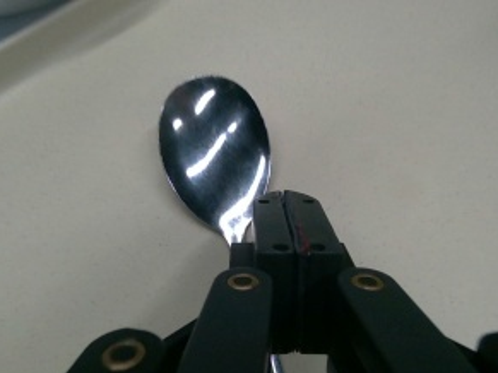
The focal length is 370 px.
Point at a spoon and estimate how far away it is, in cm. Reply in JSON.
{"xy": [213, 129], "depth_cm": 11.0}
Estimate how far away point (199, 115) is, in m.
0.110
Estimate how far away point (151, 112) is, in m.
0.143
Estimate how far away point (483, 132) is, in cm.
14.0
